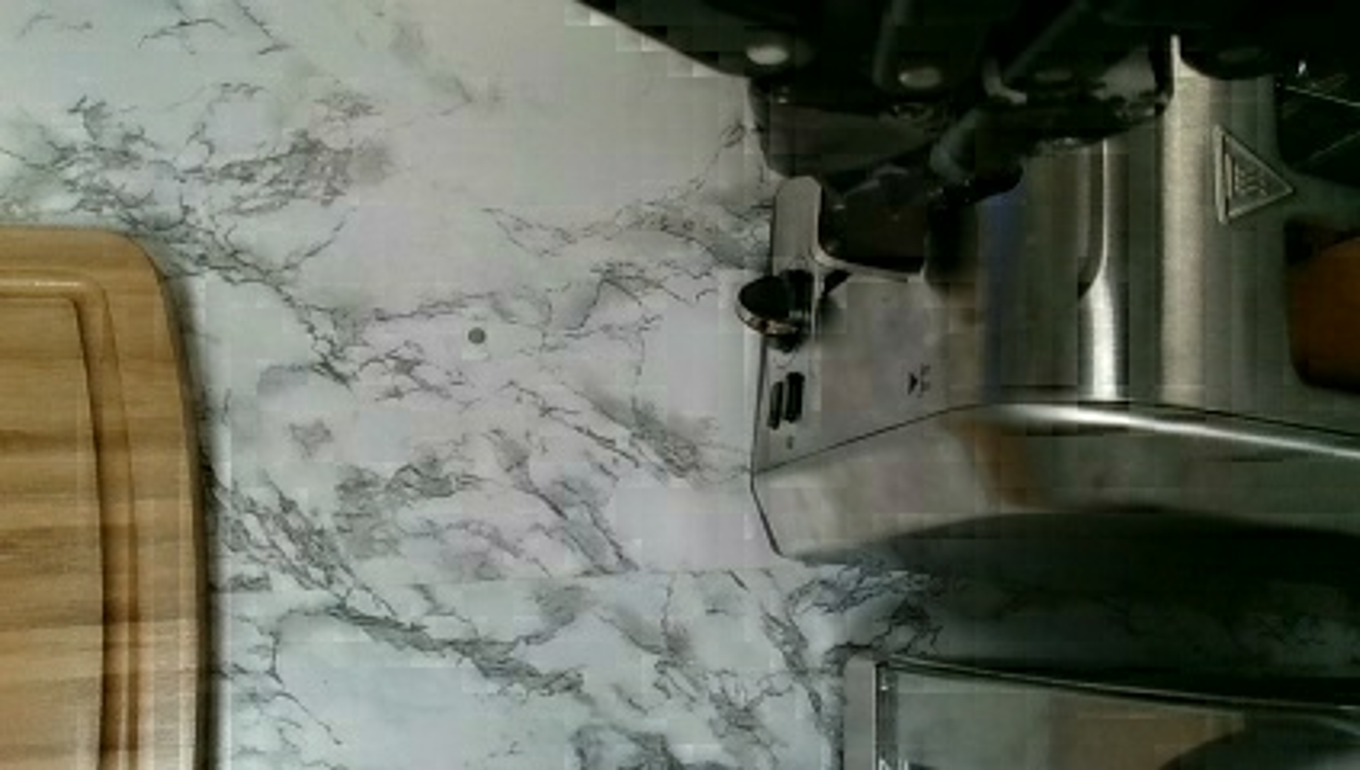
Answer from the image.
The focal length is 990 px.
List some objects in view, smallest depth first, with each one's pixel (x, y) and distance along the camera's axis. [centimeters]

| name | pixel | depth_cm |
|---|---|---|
| silver toaster | [1111, 344] | 20.8 |
| wooden cutting board | [101, 543] | 29.6 |

